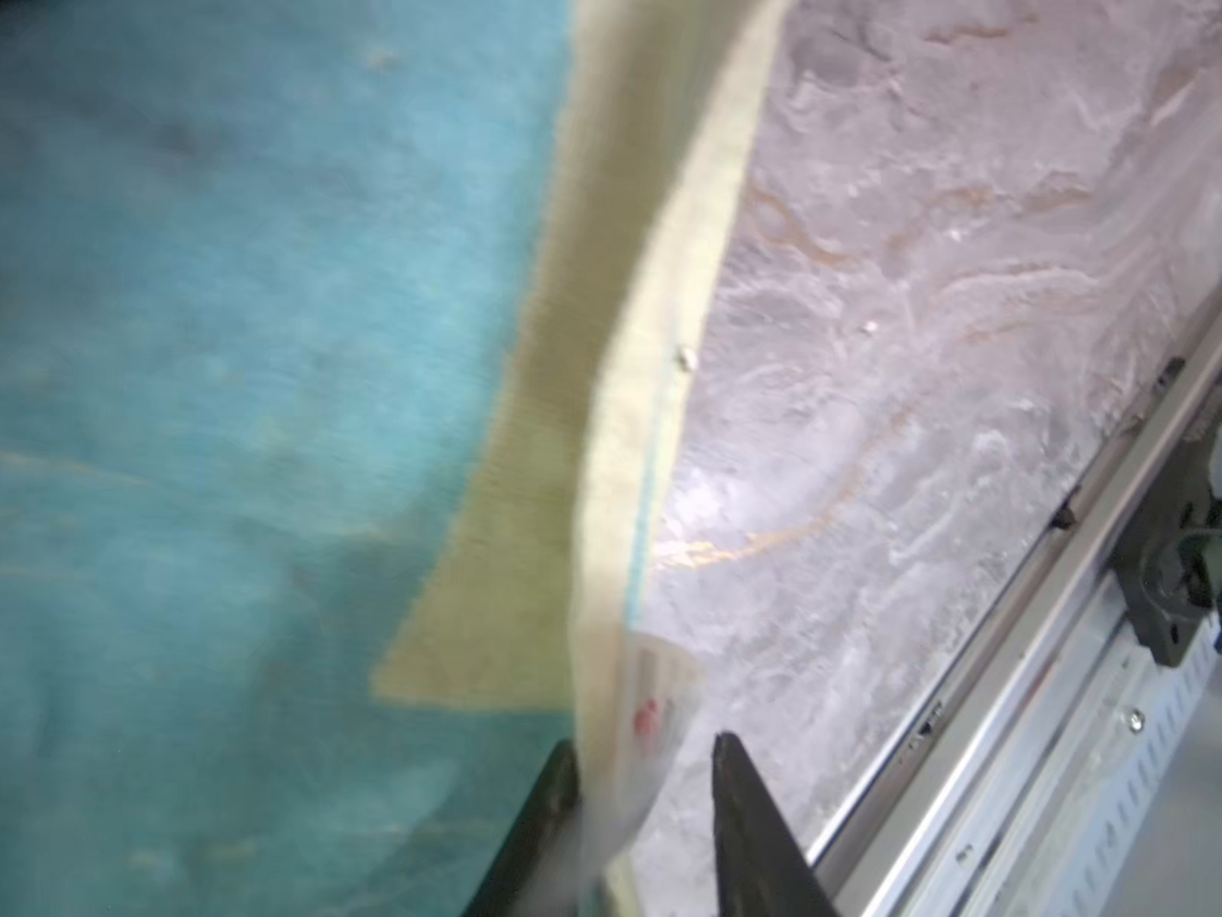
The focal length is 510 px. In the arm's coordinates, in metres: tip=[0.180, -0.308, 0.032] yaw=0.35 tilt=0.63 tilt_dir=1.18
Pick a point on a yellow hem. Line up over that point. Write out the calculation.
Yellow hem: at (609, 555)
Going straight down, the gripper lands at: (593, 711)
Offset right in the picture ≈ 0.003 m
Offset up in the picture ≈ 0.033 m
Picture right, in the arm's axes = (cos(yaw), sin(yaw)) = (cos(0.35), sin(0.35)) = (0.939, 0.343)
Picture up, in the arm's axes = (-sin(yaw), cos(yaw)) = (-0.343, 0.939)
Move = offset right × picture right + offset up × picture up = 0.003 × (0.939, 0.343) + 0.033 × (-0.343, 0.939) = (-0.009, 0.032) m
New position = tip + move = (0.180, -0.308) + (-0.009, 0.032) = (0.171, -0.276) m
Distance to move = √((-0.009)² + 0.032²) = 0.033 m
Already lined up (within 0.02 m)? 0.033 ≥ 0.02, so no
